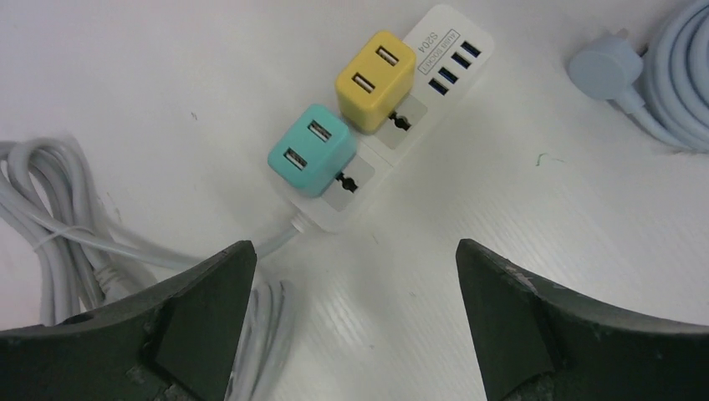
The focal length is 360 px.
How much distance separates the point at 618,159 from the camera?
0.237m

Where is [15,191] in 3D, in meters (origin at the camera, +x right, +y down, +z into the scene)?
(-0.223, -0.007, 0.232)

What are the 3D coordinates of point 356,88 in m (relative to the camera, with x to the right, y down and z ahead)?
(-0.002, -0.055, 0.176)

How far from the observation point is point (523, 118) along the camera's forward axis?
0.243 meters

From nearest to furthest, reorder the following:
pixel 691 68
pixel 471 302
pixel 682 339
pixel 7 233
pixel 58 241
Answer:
pixel 682 339
pixel 471 302
pixel 691 68
pixel 58 241
pixel 7 233

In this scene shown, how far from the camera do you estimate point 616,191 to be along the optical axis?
23.5 centimetres

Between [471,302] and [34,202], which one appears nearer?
[471,302]

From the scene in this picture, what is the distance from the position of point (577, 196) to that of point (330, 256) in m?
0.168

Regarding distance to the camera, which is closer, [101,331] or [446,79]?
[101,331]

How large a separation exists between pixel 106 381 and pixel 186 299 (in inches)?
1.10

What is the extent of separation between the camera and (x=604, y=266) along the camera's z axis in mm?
231

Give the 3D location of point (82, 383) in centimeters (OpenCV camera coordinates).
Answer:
(-4.5, 2.9, 5.8)

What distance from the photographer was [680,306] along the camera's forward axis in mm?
226

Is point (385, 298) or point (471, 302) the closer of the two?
point (471, 302)

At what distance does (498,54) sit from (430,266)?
0.502 ft

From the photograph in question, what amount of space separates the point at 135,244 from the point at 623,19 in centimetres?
37.4

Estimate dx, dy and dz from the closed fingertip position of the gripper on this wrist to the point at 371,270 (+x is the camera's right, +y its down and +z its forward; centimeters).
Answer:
(0.9, 2.7, 9.3)

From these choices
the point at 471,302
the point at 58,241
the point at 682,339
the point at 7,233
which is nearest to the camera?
the point at 682,339

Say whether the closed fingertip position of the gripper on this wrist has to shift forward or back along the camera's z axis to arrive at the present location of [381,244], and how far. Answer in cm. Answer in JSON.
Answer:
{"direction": "forward", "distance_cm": 9.4}

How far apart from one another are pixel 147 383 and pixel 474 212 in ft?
0.681

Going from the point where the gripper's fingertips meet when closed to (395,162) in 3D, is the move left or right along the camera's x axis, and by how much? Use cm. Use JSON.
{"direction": "right", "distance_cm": 2.3}

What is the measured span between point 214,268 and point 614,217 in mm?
244

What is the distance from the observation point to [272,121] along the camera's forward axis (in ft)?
0.839

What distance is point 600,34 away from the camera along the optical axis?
0.245 meters

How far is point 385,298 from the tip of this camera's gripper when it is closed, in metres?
0.103

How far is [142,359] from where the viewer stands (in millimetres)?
72

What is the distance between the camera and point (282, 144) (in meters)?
0.175
